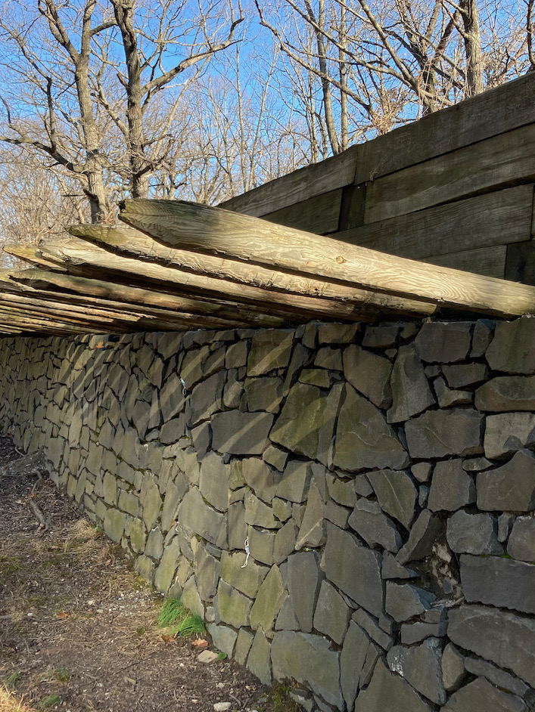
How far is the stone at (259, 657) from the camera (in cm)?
351.7
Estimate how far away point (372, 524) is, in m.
2.728
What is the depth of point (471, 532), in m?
2.352
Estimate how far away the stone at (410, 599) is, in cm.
266.3
